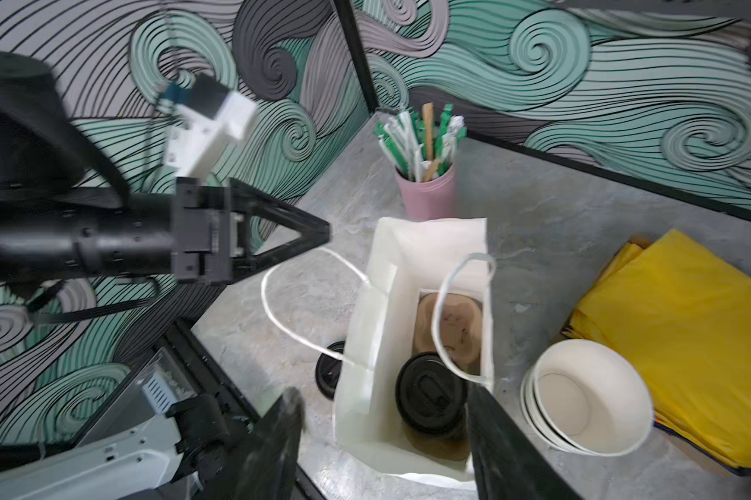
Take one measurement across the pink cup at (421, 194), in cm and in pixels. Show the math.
Physical span ~ 9.8 cm
Edges: (401, 197), (455, 190)
Span in the image = sqrt((455 - 401)**2 + (197 - 190)**2) = 54 px
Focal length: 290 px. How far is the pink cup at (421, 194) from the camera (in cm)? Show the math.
Distance from the camera = focal length * physical span / span in the image = 290 * 9.8 / 54 = 52.6 cm
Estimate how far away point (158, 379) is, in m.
0.589
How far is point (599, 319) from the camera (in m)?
0.422
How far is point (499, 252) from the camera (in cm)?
55.6
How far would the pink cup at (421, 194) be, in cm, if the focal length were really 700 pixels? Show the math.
Distance from the camera = focal length * physical span / span in the image = 700 * 9.8 / 54 = 127.0 cm
